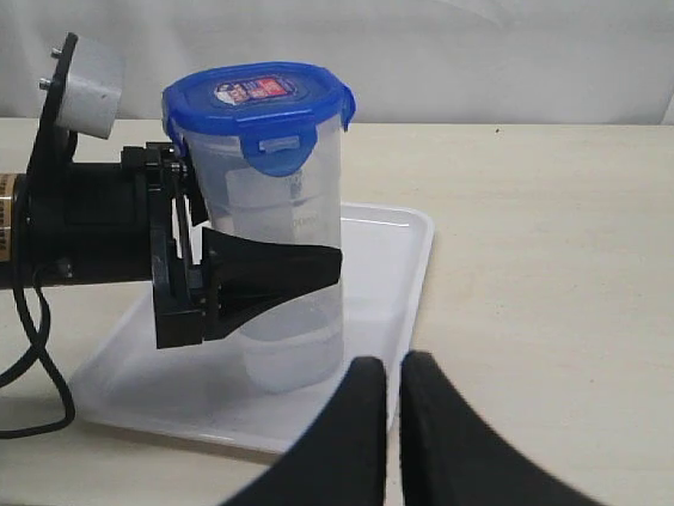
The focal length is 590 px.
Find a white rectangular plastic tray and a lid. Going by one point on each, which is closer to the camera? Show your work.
White rectangular plastic tray: pixel (185, 391), depth ≈ 36.2 cm
Lid: pixel (270, 104), depth ≈ 25.3 cm
Compare the depths: 25.3 < 36.2
Closer: lid
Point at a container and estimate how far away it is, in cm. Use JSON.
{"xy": [259, 127], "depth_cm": 24.5}
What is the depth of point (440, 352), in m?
0.390
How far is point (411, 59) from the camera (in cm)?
66.5
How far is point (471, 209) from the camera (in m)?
0.541
